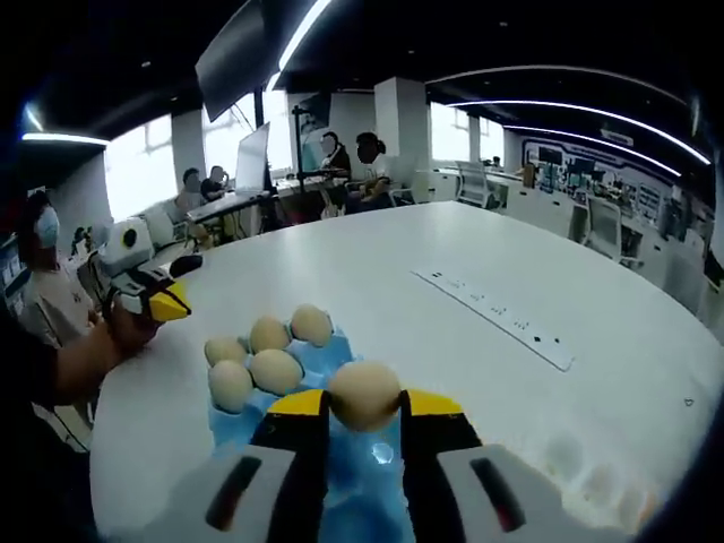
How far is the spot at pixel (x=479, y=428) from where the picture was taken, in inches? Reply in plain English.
The camera sees the spot at pixel (x=479, y=428) at a depth of 6.2 inches.
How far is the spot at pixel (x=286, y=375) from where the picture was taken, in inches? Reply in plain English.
The camera sees the spot at pixel (x=286, y=375) at a depth of 6.7 inches.
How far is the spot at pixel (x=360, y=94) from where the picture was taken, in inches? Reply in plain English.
The camera sees the spot at pixel (x=360, y=94) at a depth of 147.2 inches.
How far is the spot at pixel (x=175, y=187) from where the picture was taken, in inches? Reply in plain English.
The camera sees the spot at pixel (x=175, y=187) at a depth of 119.7 inches.
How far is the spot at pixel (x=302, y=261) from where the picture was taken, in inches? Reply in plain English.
The camera sees the spot at pixel (x=302, y=261) at a depth of 18.4 inches.
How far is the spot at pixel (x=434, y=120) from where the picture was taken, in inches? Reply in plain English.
The camera sees the spot at pixel (x=434, y=120) at a depth of 169.6 inches.
